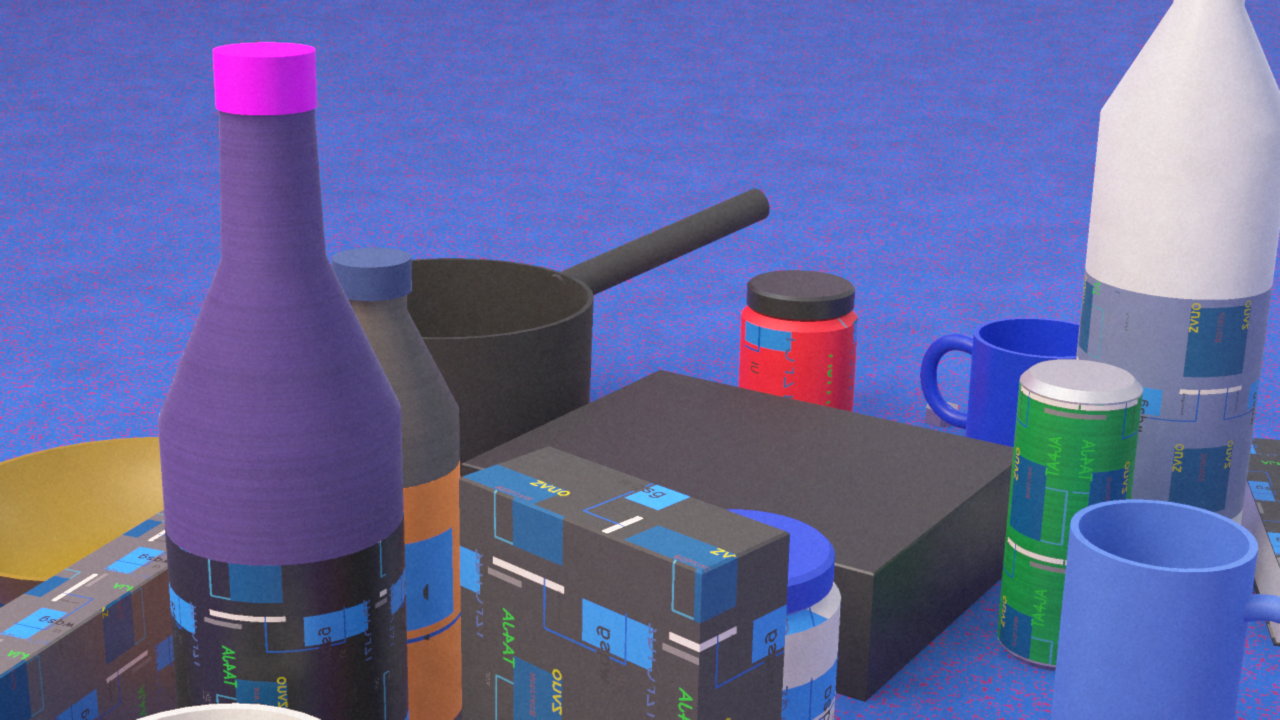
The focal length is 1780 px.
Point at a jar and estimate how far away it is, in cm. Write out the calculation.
Position in the image: (800, 337)
Edges: (740, 335), (856, 342)
Size in pixels = √((856 − 740)² + (342 − 335)²) = 116 px
True size ≈ 6.9 cm
Depth = focal length × true size / size in pixels = 1780 × 6.9 / 116 = 105.9 cm
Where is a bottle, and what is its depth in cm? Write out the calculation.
Position in the image: (282, 438)
Edges: (171, 385), (387, 379)
Size in pixels = √((387 − 171)² + (385 − 379)²) = 216 px
True size ≈ 6.6 cm
Depth = focal length × true size / size in pixels = 1780 × 6.6 / 216 = 54.4 cm
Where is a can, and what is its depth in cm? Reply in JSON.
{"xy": [1056, 482], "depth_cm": 77.7}
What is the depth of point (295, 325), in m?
0.537
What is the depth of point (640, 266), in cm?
111.0
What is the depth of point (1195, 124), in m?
0.808
